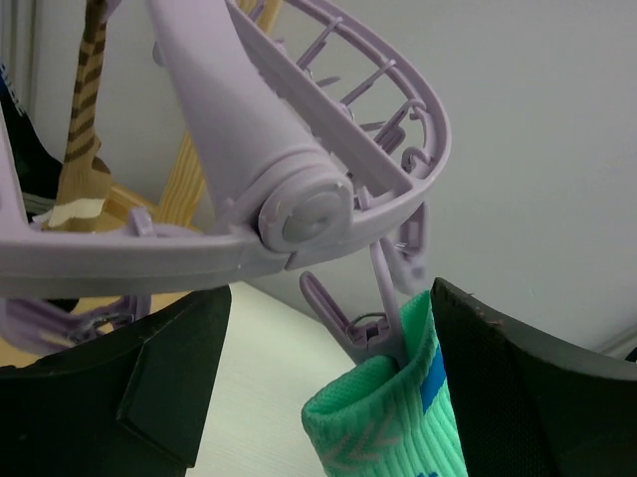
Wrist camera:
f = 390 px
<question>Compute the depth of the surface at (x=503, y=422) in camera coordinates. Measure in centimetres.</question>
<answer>8.4 centimetres</answer>
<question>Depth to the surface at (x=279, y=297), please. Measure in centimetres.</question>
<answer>66.8 centimetres</answer>
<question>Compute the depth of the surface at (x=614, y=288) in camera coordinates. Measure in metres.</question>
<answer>0.603 metres</answer>
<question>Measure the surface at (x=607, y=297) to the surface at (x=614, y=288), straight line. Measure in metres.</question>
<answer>0.020 metres</answer>
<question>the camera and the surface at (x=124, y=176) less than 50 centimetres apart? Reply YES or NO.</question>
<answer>NO</answer>
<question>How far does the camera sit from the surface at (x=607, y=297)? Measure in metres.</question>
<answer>0.615 metres</answer>
